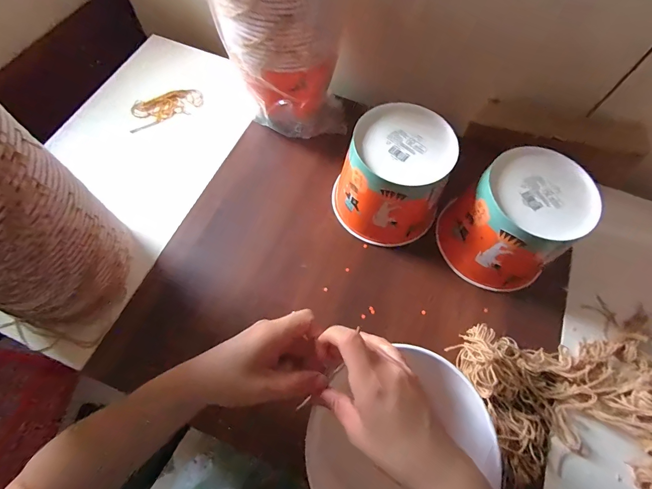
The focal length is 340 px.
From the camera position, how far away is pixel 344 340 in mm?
251

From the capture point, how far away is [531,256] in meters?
0.426

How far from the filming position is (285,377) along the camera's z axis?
26.8 cm

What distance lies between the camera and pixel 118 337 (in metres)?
0.448

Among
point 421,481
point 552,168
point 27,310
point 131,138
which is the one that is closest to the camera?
point 421,481

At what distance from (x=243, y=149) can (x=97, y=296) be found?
306mm

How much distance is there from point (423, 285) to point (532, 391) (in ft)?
0.606

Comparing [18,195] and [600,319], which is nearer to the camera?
[18,195]

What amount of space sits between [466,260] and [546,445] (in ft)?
0.793

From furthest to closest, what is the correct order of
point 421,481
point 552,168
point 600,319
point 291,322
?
1. point 600,319
2. point 552,168
3. point 291,322
4. point 421,481

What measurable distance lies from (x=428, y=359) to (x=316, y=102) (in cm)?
41.6

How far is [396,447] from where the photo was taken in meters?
0.223

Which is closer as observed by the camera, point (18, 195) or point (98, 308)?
point (18, 195)

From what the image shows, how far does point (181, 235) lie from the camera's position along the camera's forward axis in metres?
0.511

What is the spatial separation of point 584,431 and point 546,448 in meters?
0.061

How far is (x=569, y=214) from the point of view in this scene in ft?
1.306

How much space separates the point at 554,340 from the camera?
47.8 centimetres

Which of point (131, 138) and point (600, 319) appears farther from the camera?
point (131, 138)

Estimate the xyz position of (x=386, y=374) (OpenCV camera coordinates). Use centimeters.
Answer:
(4.3, 9.2, 24.2)

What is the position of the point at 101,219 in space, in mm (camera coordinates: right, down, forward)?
(-272, -31, 416)

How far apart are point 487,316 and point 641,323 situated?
8.34 inches

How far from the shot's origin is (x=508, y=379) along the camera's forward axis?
0.404 m

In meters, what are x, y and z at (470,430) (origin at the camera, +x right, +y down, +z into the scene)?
(0.128, 0.164, 0.301)
